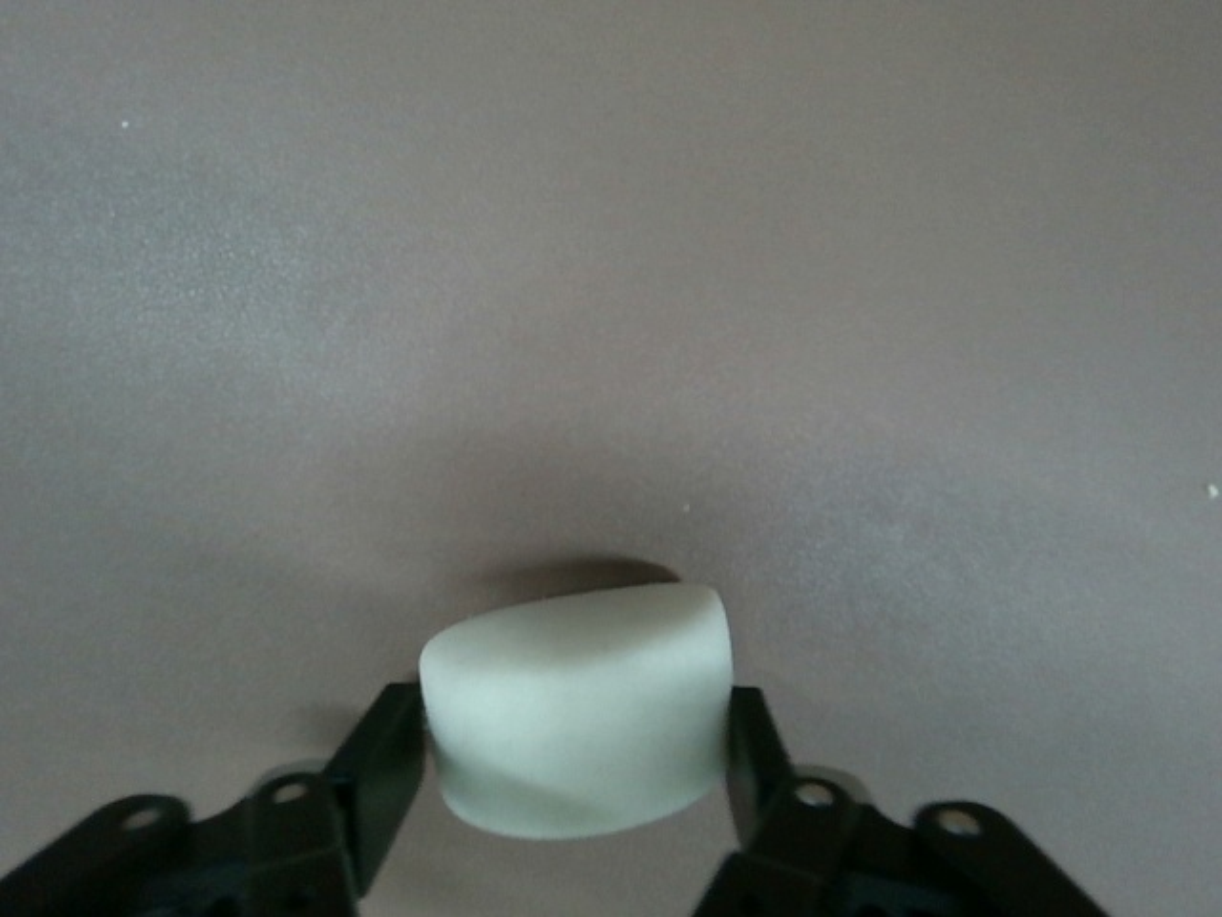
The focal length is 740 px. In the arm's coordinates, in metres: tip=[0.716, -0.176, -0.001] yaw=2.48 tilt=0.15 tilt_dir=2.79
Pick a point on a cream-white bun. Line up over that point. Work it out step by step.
Cream-white bun: pixel (573, 709)
Where the gripper would land: (570, 746)
Gap right in the picture ≈ -0.002 m
Gap up in the picture ≈ 0.022 m
Picture right, in the arm's axes = (cos(yaw), sin(yaw)) = (cos(2.48), sin(2.48)) = (-0.789, 0.614)
Picture up, in the arm's axes = (-sin(yaw), cos(yaw)) = (-0.614, -0.789)
Move = gap right · picture right + gap up · picture up = -0.002 · (-0.789, 0.614) + 0.022 · (-0.614, -0.789) = (-0.012, -0.019) m
Goal = tip + move = (0.716, -0.176) + (-0.012, -0.019) = (0.704, -0.195) m
Length of the move = √((-0.012)² + (-0.019)²) = 0.022 m
Lined up to begin with (within 0.02 m)? 0.022 ≥ 0.02, so no
